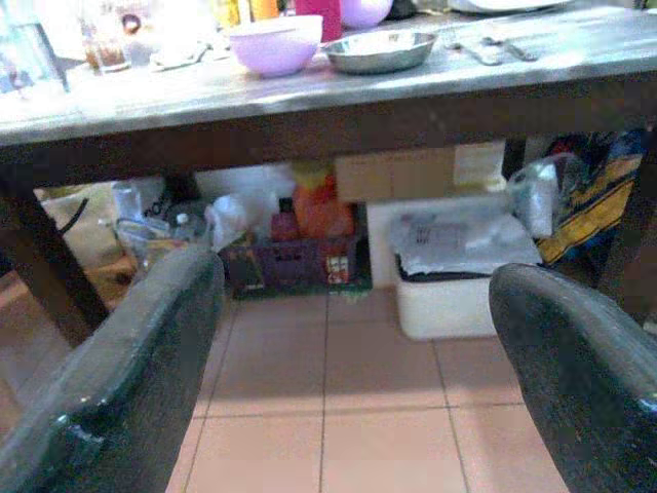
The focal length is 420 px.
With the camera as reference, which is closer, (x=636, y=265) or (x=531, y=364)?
(x=531, y=364)

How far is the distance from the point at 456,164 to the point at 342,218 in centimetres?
34.6

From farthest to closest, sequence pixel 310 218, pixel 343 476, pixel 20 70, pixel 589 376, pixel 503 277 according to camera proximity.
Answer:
pixel 310 218 > pixel 343 476 > pixel 20 70 > pixel 503 277 > pixel 589 376

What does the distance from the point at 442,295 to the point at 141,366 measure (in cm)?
100.7

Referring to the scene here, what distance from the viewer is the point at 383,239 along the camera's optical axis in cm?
116.0

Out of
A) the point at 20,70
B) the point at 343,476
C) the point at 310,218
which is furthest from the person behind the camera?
the point at 310,218

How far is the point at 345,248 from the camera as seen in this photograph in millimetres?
1229

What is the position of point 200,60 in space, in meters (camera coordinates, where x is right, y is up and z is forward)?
(-0.264, 0.369, 0.830)

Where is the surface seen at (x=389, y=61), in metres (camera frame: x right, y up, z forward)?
(0.071, 0.232, 0.527)

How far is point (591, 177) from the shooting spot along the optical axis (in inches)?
38.34

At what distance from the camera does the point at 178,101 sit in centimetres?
57.0

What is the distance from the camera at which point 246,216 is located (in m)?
1.28

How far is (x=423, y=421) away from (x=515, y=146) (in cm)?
76.4

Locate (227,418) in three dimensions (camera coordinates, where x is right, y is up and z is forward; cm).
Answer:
(-25.4, -41.5, 100.4)

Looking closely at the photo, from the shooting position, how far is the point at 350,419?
37.87 inches

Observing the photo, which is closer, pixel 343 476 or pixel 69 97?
pixel 69 97

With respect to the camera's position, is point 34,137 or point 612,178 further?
point 612,178

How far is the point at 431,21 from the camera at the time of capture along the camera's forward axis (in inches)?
35.27

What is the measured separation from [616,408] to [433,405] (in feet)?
3.24

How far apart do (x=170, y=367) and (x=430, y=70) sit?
54.7 cm

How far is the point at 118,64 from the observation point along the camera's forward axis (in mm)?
861

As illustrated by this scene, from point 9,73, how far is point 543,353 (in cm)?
90.4

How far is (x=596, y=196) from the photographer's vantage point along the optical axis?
0.95 m
